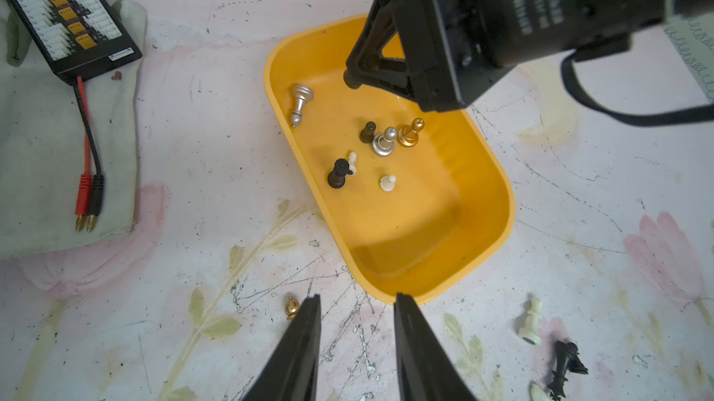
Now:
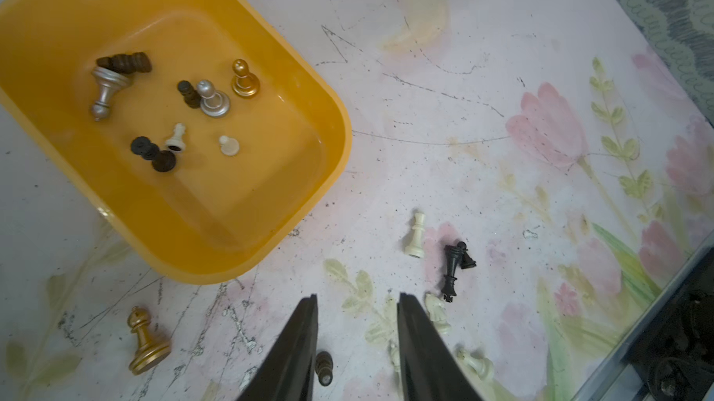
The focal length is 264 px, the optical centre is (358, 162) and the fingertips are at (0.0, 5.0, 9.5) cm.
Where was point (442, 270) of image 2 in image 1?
[549, 365]
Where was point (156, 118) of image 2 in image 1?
[334, 141]
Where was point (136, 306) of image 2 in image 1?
[291, 296]
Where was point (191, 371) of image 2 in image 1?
[319, 374]
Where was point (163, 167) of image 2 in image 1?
[335, 183]
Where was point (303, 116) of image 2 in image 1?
[449, 177]
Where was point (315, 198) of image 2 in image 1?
[474, 263]
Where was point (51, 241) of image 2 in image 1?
[241, 216]
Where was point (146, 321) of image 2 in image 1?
[299, 312]
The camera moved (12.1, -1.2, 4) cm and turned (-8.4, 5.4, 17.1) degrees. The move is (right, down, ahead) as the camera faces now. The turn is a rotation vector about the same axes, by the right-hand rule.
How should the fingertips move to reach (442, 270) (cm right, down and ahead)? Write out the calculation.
In image 1: (549, 365)
Lens distortion: small
Without the rotation = (549, 365) rotated by (8.4, -5.4, -17.1) degrees = (539, 249)
Shift in x = 539 - 442 = 97 px
Pixels from centre = 539 - 358 = 181 px
Depth = (focal length * move right - pixels from centre * move ahead) / shift = (264 * 12.1 - 181 * 4) / 97 = (3194.4 - 724) / 97 = 2470.4 / 97 = 25.5 cm
Right of the camera ≈ 8.1 cm
Down from the camera ≈ 9.8 cm
Offset = (right, down, depth) - fingertips = (8.1, 9.8, 25.5) - (0.0, 5.0, 9.5) = (8.1, 4.8, 16.0) cm
Would closing now pinch that exact spot? no
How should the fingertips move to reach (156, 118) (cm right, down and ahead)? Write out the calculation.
In image 1: (334, 141)
Lens distortion: small
Without the rotation = (334, 141) rotated by (8.4, -5.4, -17.1) degrees = (297, 113)
Shift in x = 297 - 156 = 141 px
Pixels from centre = 297 - 358 = -61 px
Depth = (focal length * move right - pixels from centre * move ahead) / shift = (264 * 12.1 - (-61) * 4) / 141 = (3194.4 - (-244)) / 141 = 3438.4 / 141 = 24.4 cm
Right of the camera ≈ -18.7 cm
Down from the camera ≈ -3.8 cm
Offset = (right, down, depth) - fingertips = (-18.7, -3.8, 24.4) - (0.0, 5.0, 9.5) = (-18.7, -8.8, 14.9) cm
Would closing now pinch that exact spot? no
